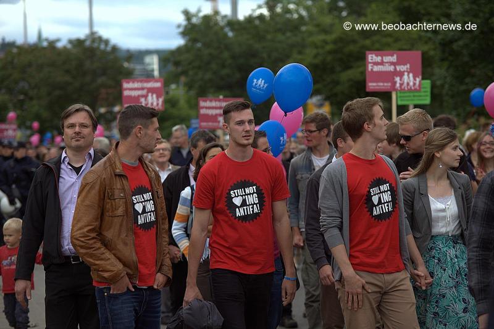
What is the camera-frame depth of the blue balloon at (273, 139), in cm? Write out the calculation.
Edges: (263, 122), (281, 153)
True size across the view ~ 37.4 cm
Size in the image = sqrt((281 - 263)**2 + (153 - 122)**2) = 36 px
Focal length ~ 760 px
Distance from the camera = focal length * true size / size in the image = 760 * 37.4 / 36 = 789.6 cm
